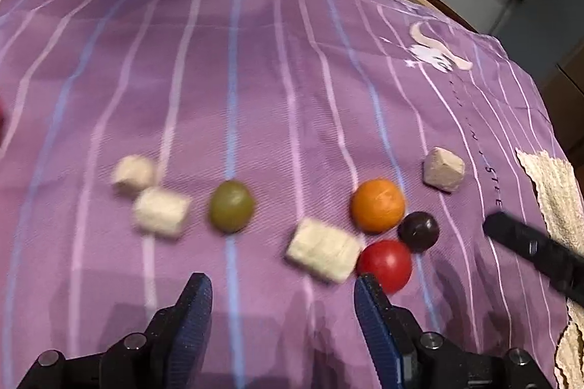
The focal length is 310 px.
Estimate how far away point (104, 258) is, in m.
0.144
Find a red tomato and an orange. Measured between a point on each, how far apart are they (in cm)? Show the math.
Red tomato: at (387, 258), depth ≈ 16.3 cm
Orange: at (376, 203), depth ≈ 18.0 cm
Offset in the image plane ≈ 3.0 cm
Depth offset = 18.0 − 16.3 = 1.7 cm
Distance = √(offset in the image plane² + depth offset²) = √(3.0² + 1.7²) = 3.4 cm
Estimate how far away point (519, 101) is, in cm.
37.9
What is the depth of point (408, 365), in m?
0.065
